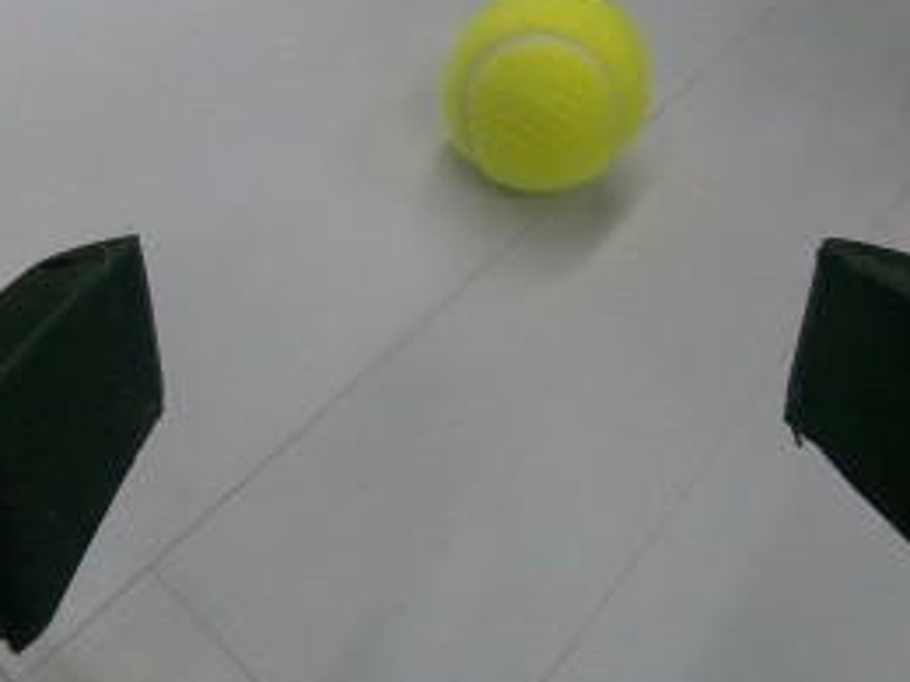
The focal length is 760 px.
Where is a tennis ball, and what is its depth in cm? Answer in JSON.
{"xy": [547, 64], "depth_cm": 22.2}
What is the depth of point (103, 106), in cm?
27.3
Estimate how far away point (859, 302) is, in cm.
8.5
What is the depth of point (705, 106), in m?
0.307
